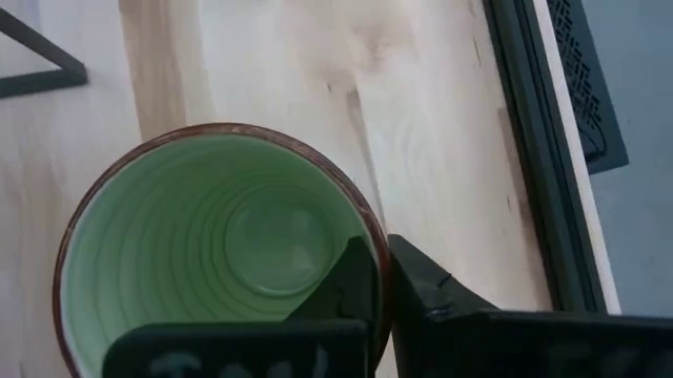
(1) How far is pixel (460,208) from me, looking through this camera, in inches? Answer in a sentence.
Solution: Its depth is about 8.4 inches.
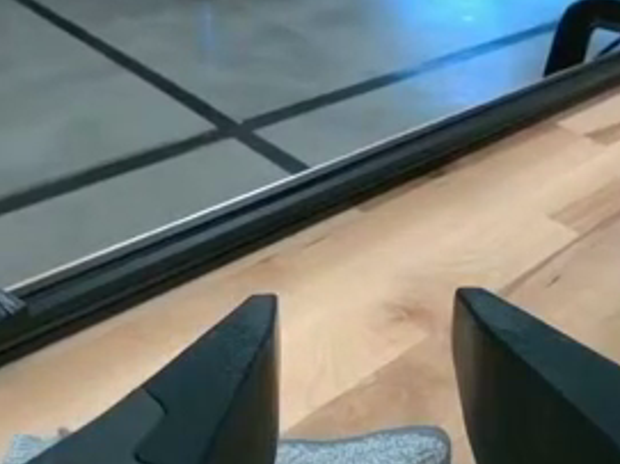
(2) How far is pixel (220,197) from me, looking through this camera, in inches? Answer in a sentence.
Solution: Its depth is about 79.2 inches.
